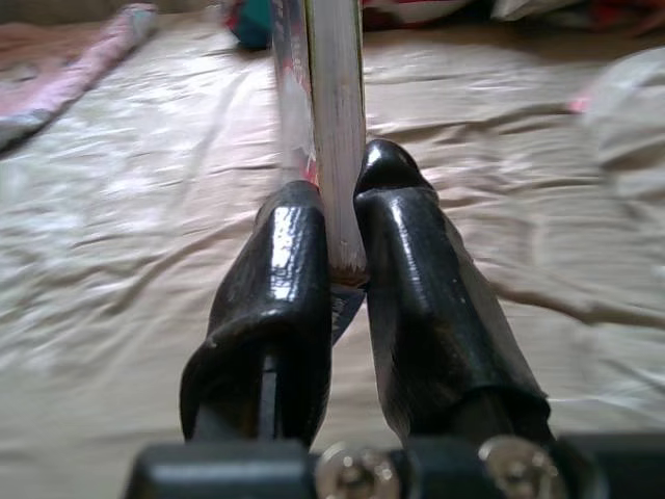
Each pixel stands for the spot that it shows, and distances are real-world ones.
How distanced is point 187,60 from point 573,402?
1025 millimetres

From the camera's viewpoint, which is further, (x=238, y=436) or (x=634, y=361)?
(x=634, y=361)

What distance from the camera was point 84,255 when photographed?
509 millimetres

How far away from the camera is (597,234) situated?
0.438 m

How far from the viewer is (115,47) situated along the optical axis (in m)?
1.001

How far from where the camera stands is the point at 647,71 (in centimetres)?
48.0

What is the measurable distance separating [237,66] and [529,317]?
2.700 ft

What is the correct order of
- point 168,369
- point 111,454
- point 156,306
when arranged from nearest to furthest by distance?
point 111,454 → point 168,369 → point 156,306

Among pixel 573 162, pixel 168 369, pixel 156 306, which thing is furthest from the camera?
pixel 573 162

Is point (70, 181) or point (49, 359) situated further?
point (70, 181)

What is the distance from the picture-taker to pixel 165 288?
450mm

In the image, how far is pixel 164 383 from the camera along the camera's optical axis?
0.365m

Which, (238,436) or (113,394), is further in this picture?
(113,394)

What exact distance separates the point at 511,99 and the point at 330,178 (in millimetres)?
696

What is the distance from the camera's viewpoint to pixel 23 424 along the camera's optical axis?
0.352 meters

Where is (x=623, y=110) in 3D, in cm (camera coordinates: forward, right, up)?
(47.3, 34.1, 15.8)

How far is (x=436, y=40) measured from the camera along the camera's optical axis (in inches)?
34.58

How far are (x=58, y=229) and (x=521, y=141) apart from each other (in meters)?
0.648

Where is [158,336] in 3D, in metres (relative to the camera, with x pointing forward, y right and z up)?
(0.404, -0.166, -0.087)

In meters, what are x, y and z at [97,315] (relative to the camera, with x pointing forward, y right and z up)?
(0.432, -0.242, -0.071)

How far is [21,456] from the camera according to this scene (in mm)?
332

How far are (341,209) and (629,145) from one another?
0.496 metres

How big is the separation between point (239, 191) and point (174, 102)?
1.233 feet
